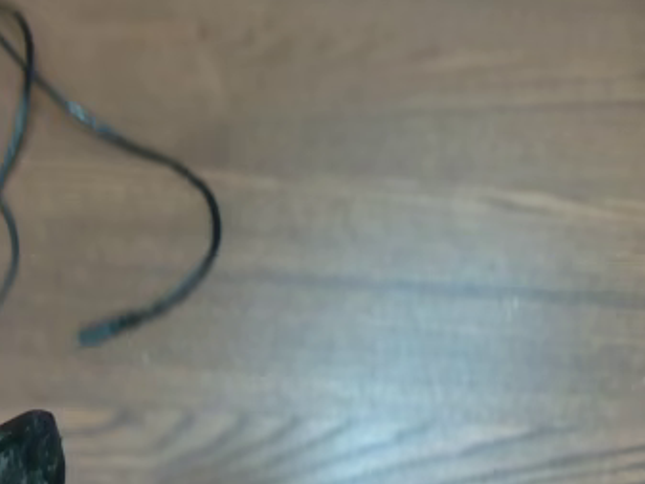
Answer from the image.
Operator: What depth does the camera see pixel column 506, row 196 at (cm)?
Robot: 43.7 cm
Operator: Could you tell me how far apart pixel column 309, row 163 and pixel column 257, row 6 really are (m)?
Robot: 0.144 m
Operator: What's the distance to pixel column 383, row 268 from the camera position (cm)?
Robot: 41.2 cm
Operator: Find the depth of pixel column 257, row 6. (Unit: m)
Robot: 0.487 m
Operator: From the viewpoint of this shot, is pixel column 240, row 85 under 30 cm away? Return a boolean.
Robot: false
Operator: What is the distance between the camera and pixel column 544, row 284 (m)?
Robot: 0.414 m
